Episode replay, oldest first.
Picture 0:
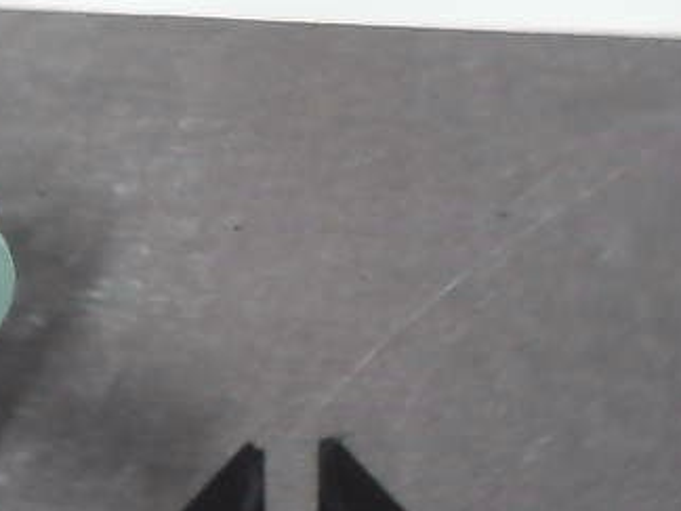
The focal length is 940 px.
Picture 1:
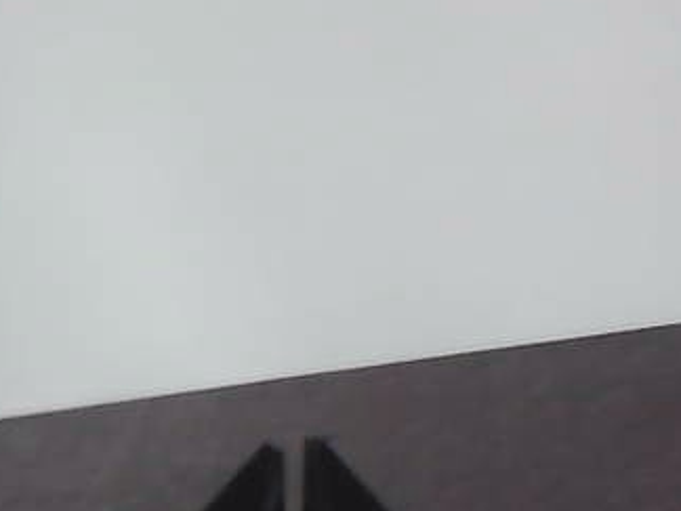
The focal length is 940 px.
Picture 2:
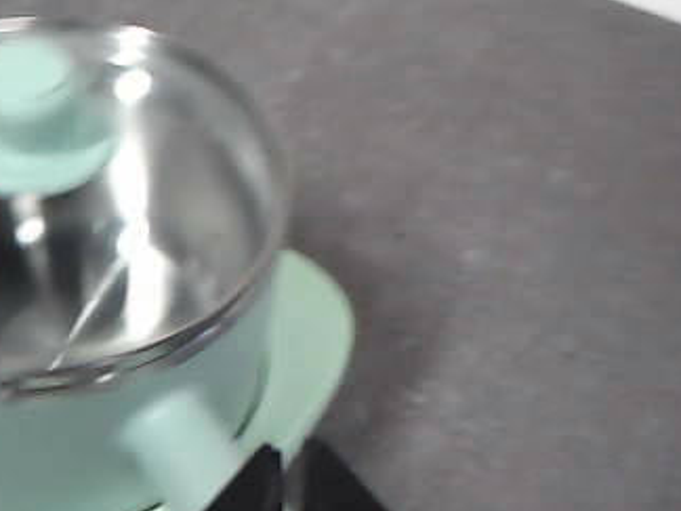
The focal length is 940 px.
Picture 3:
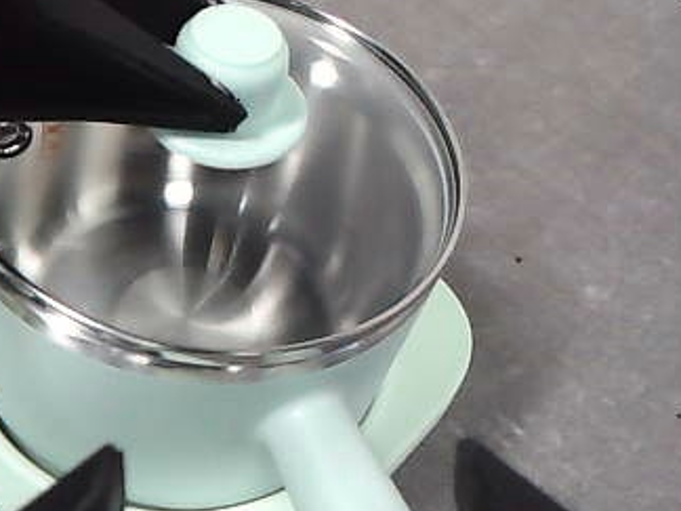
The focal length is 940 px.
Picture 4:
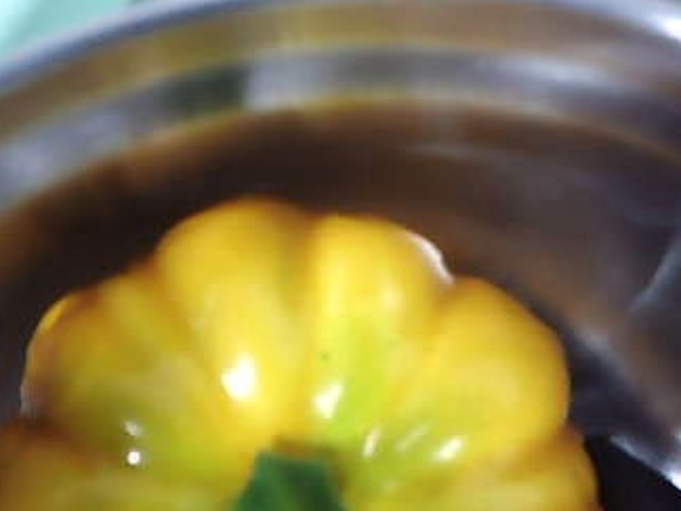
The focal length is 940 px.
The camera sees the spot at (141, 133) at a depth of 9.8cm.
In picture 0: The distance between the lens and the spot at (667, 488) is 31.1cm.
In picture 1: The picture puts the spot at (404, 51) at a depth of 74.1cm.
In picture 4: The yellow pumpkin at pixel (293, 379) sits 9.6cm from the camera.
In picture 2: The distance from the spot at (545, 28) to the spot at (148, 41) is 38.4cm.
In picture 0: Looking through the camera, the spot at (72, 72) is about 61.2cm away.
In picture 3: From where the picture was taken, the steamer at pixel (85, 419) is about 27.1cm away.
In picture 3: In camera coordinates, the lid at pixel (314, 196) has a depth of 33.7cm.
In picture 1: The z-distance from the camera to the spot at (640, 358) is 76.6cm.
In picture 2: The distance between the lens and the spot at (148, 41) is 34.0cm.
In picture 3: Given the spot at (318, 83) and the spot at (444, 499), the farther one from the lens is the spot at (444, 499).
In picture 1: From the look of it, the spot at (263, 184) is 78.3cm from the camera.
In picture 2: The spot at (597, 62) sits 63.3cm from the camera.
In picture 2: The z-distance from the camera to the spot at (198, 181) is 31.9cm.
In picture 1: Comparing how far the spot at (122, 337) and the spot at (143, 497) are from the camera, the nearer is the spot at (143, 497).
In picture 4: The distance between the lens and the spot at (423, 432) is 9.7cm.
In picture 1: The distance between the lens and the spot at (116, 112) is 76.6cm.
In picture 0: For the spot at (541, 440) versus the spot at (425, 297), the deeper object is the spot at (425, 297).
